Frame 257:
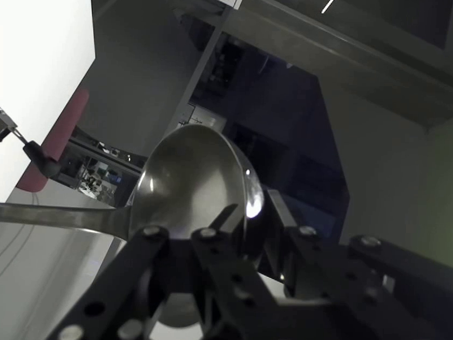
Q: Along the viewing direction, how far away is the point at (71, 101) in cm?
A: 138 centimeters
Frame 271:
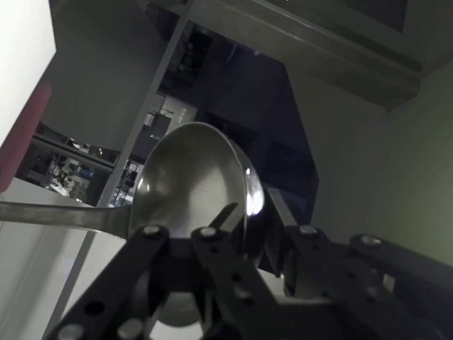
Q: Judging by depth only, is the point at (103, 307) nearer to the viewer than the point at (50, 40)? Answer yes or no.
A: yes
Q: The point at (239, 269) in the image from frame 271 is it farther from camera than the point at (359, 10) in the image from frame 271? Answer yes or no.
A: no
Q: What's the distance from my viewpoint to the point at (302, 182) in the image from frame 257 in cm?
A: 394 centimeters
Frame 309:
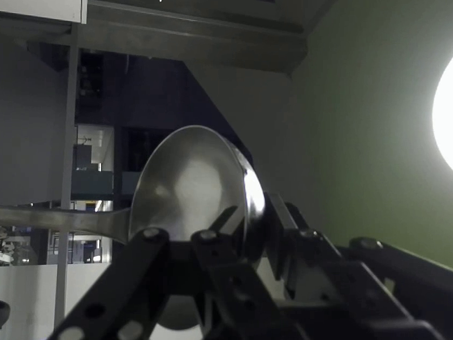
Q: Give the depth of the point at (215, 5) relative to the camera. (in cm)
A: 308 centimeters
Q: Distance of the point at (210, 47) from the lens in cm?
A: 288 centimeters
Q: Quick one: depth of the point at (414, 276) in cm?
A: 12 centimeters
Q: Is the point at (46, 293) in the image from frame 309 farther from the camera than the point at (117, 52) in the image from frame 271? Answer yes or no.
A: no
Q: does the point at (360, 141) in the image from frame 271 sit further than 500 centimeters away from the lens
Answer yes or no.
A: no
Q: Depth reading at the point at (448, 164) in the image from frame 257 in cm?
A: 274 centimeters
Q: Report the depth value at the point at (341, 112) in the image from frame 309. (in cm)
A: 271 centimeters
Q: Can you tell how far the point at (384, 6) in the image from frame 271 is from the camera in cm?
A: 324 centimeters
